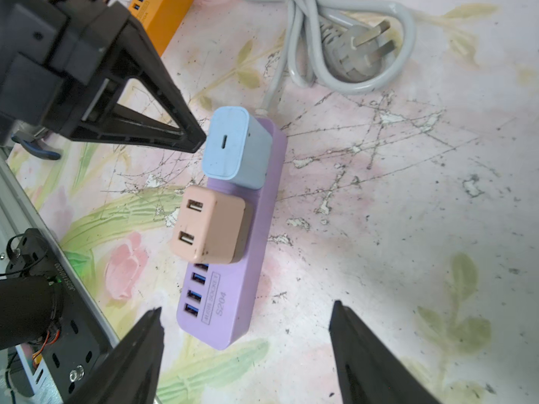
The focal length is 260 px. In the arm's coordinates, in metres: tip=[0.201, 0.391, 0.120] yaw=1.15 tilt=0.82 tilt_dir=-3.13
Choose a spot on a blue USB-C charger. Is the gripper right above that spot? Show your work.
Blue USB-C charger: at (230, 147)
Going straight down, the gripper lands at: (305, 288)
Error right in the picture ≈ -0.023 m
Error up in the picture ≈ 0.079 m
Picture right, in the arm's axes = (cos(yaw), sin(yaw)) = (cos(1.15), sin(1.15)) = (0.408, 0.913)
Picture up, in the arm's axes = (-sin(yaw), cos(yaw)) = (-0.913, 0.408)
Move = error right · picture right + error up · picture up = -0.023 · (0.408, 0.913) + 0.079 · (-0.913, 0.408) = (-0.082, 0.011) m
Goal = tip + move = (0.201, 0.391) + (-0.082, 0.011) = (0.119, 0.402) m
Length of the move = √((-0.082)² + 0.011²) = 0.083 m
Lined up (within 0.02 m)? 0.083 ≥ 0.02, so no
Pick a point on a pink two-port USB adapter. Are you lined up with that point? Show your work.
Pink two-port USB adapter: at (207, 226)
Going straight down, the gripper lands at: (305, 288)
Error right in the picture ≈ -0.037 m
Error up in the picture ≈ 0.037 m
Picture right, in the arm's axes = (cos(yaw), sin(yaw)) = (cos(1.15), sin(1.15)) = (0.408, 0.913)
Picture up, in the arm's axes = (-sin(yaw), cos(yaw)) = (-0.913, 0.408)
Move = error right · picture right + error up · picture up = -0.037 · (0.408, 0.913) + 0.037 · (-0.913, 0.408) = (-0.049, -0.019) m
Goal = tip + move = (0.201, 0.391) + (-0.049, -0.019) = (0.152, 0.372) m
Length of the move = √((-0.049)² + (-0.019)²) = 0.053 m
Lined up (within 0.02 m)? 0.053 ≥ 0.02, so no
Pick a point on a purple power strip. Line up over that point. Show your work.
Purple power strip: at (264, 230)
Going straight down, the gripper lands at: (305, 288)
Error right in the picture ≈ -0.027 m
Error up in the picture ≈ 0.039 m
Picture right, in the arm's axes = (cos(yaw), sin(yaw)) = (cos(1.15), sin(1.15)) = (0.408, 0.913)
Picture up, in the arm's axes = (-sin(yaw), cos(yaw)) = (-0.913, 0.408)
Move = error right · picture right + error up · picture up = -0.027 · (0.408, 0.913) + 0.039 · (-0.913, 0.408) = (-0.047, -0.009) m
Goal = tip + move = (0.201, 0.391) + (-0.047, -0.009) = (0.154, 0.382) m
Length of the move = √((-0.047)² + (-0.009)²) = 0.048 m
Lined up before the move (within 0.02 m)? 0.048 ≥ 0.02, so no
